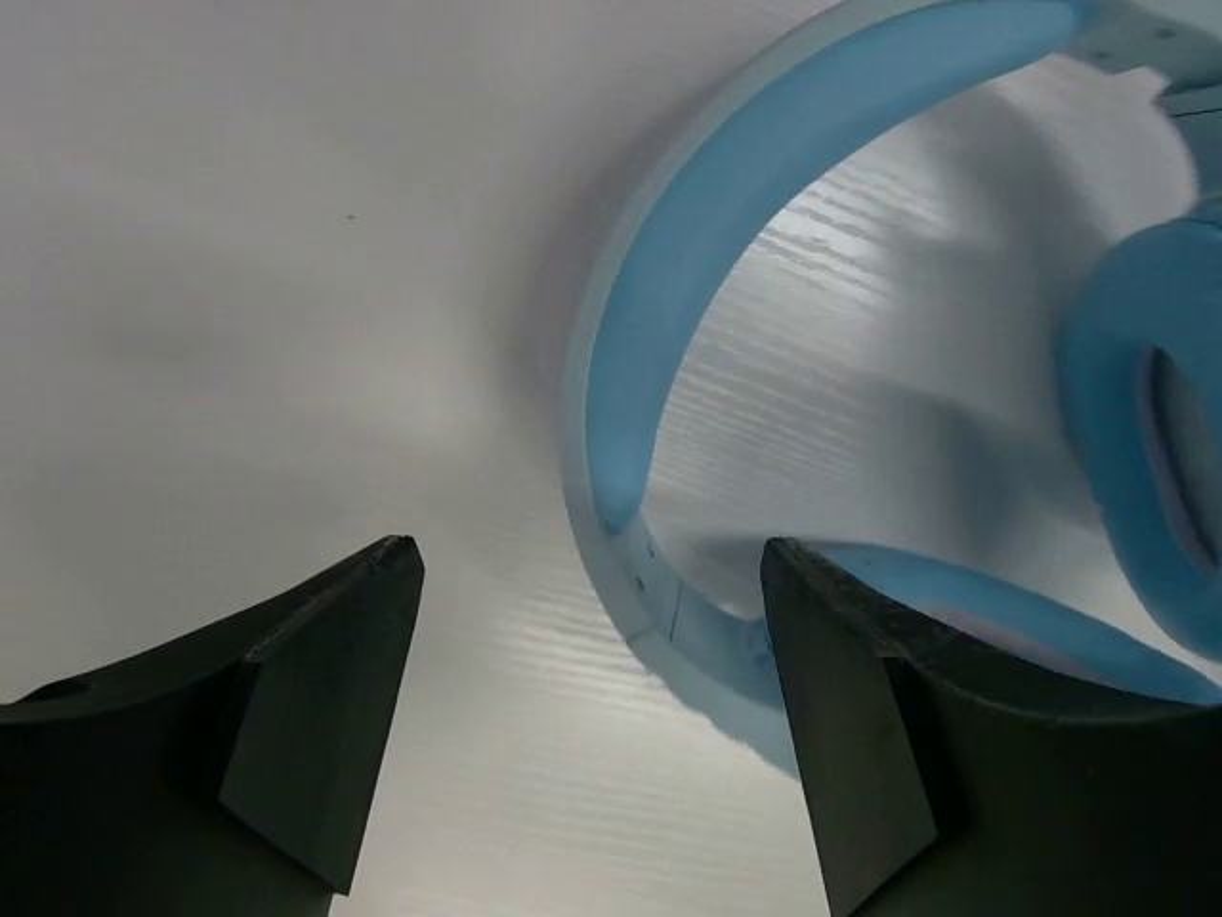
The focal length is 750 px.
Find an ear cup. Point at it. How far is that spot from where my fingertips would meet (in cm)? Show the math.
Where the fingertips would meet: pixel (587, 550), depth ≈ 14.9 cm
Ear cup: pixel (1142, 319), depth ≈ 17.6 cm
Forward = object depth − fingertip depth = 17.6 − 14.9 = 2.7 cm
Right of the fingertips ≈ 13.1 cm
Down from the fingertips ≈ -5.2 cm
Total distance = √(forward² + right² + down²) = √(2.7² + 13.1² + (-5.2)²) = 14.4 cm
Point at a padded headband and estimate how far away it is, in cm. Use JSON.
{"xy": [867, 65], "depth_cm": 14.7}
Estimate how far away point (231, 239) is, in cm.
18.4
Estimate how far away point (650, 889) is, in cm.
25.4
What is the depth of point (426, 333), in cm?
19.6
